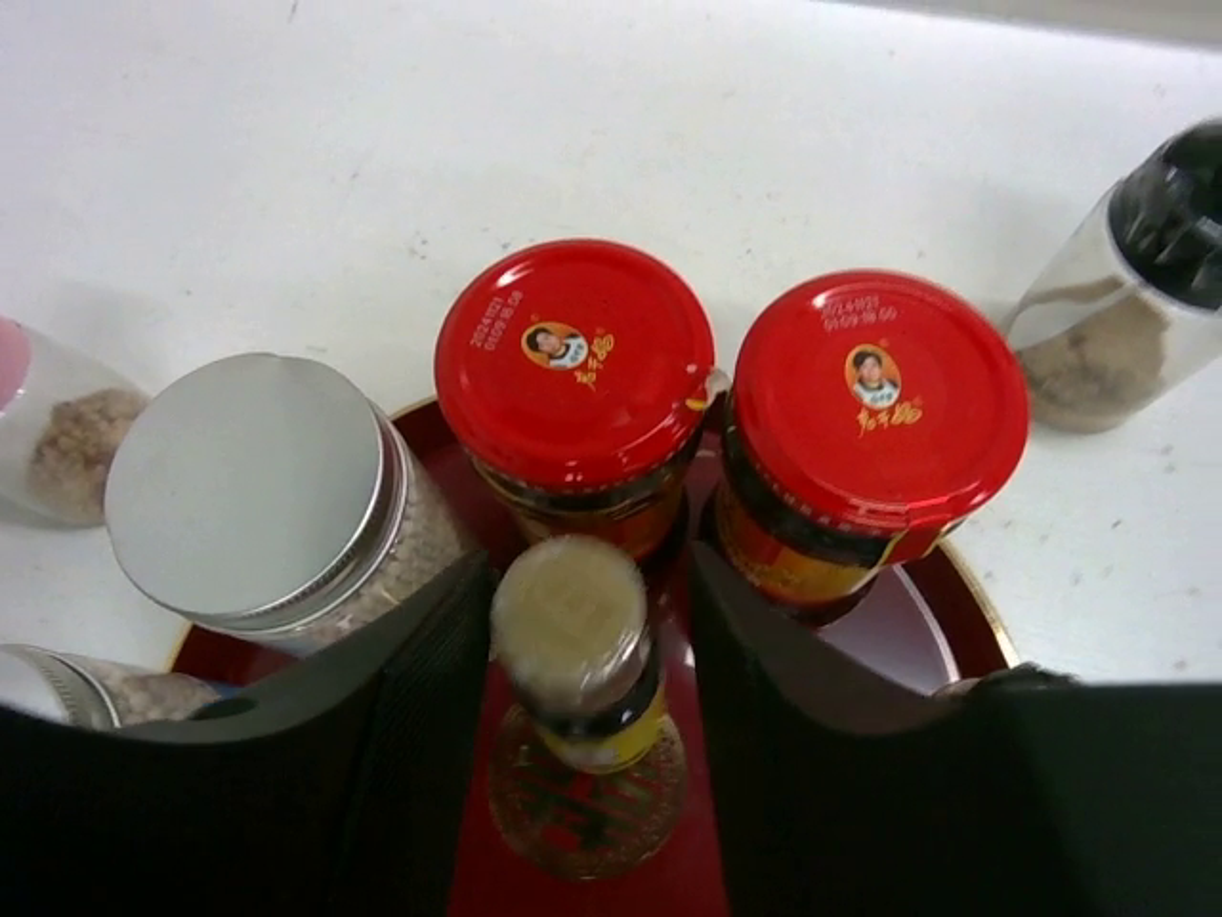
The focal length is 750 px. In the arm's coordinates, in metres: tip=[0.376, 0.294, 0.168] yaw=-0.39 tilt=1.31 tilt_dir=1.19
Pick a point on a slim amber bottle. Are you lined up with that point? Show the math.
Slim amber bottle: pixel (573, 640)
Going straight down, the gripper lands at: (589, 562)
Gap right in the image: about -0.002 m
Gap up in the image: about -0.018 m
Image right, in the arm's axes = (cos(yaw), sin(yaw)) = (cos(-0.39), sin(-0.39)) = (0.925, -0.380)
Image up, in the arm's axes = (-sin(yaw), cos(yaw)) = (0.380, 0.925)
Move = gap right * image right + gap up * image up = -0.002 * (0.925, -0.380) + (-0.018) * (0.380, 0.925) = (-0.009, -0.016) m
New position = tip + move = (0.376, 0.294) + (-0.009, -0.016) = (0.367, 0.278) m
Length of the move = sqrt((-0.009)^2 + (-0.016)^2) = 0.018 m
Lined up (within 0.02 m)? 0.018 < 0.02, so yes
